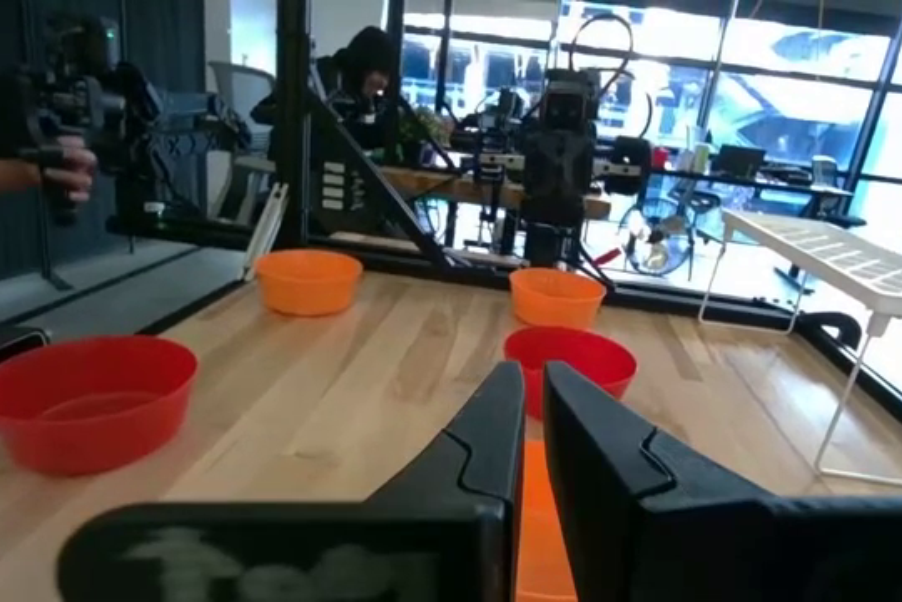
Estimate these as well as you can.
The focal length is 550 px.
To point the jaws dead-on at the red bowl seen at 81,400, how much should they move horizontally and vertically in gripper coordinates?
Left: 31.0 centimeters and down: 15.1 centimeters.
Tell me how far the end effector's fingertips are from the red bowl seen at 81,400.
42.2 centimeters.
